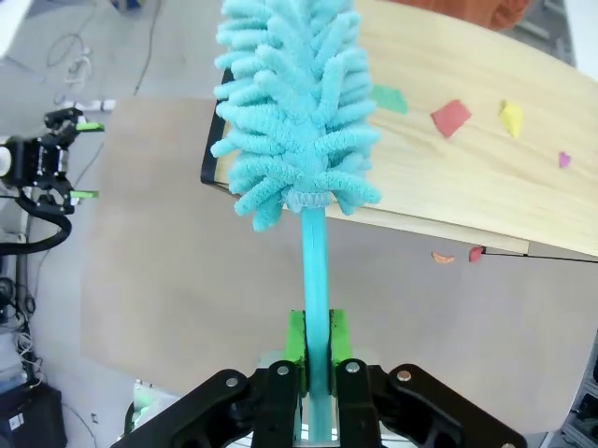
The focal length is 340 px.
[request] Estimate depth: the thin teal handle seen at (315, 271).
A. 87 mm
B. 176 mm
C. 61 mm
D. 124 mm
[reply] D.
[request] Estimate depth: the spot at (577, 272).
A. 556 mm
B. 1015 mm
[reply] A.
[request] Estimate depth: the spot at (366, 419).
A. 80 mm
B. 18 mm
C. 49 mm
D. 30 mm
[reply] A.
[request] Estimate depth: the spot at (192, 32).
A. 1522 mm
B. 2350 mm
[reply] A.
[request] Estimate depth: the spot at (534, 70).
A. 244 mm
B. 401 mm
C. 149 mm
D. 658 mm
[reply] A.
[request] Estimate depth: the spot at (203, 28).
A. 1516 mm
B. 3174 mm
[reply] A.
